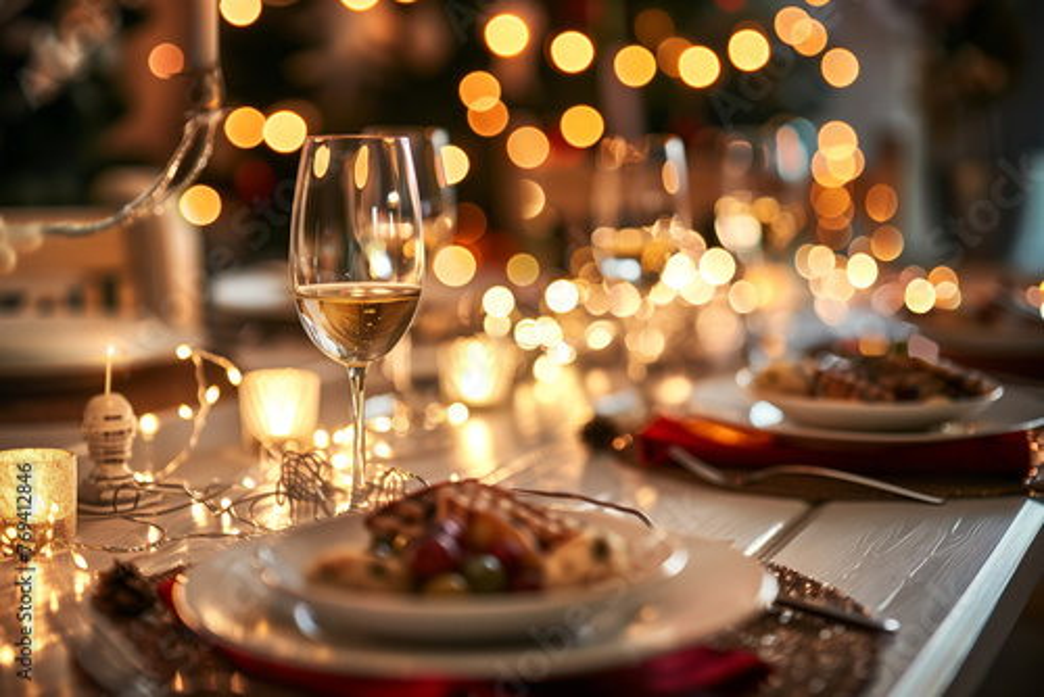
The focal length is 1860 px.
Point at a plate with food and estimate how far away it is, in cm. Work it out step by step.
Location: (550, 635)
Edge pixels: (178, 614), (771, 602)
Span in pixels = √((771 − 178)² + (614 − 602)²) = 593 px
True span ≈ 27.2 cm
Depth = focal length × true span ÷ span in pixels = 1860 × 27.2 ÷ 593 = 85.3 cm
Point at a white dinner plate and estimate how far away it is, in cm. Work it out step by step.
Location: (646, 635)
Edge pixels: (191, 627), (771, 602)
Span in pixels = √((771 − 191)² + (627 − 602)²) = 581 px
True span ≈ 26.9 cm
Depth = focal length × true span ÷ span in pixels = 1860 × 26.9 ÷ 581 = 86.1 cm
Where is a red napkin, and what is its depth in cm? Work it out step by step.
Location: (838, 453)
Edge pixels: (637, 441), (1034, 458)
Span in pixels = √((1034 − 637)² + (458 − 441)²) = 397 px
True span ≈ 28.6 cm
Depth = focal length × true span ÷ span in pixels = 1860 × 28.6 ÷ 397 = 134.0 cm
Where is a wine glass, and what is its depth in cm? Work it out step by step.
Location: (358, 257)
Edge pixels: (358, 136), (358, 508)
Span in pixels = 508 − 136 = 372 px
True span ≈ 21.7 cm
Depth = focal length × true span ÷ span in pixels = 1860 × 21.7 ÷ 372 = 108.5 cm
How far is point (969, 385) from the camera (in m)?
1.388
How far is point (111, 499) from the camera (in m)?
1.243
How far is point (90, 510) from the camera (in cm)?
123.6
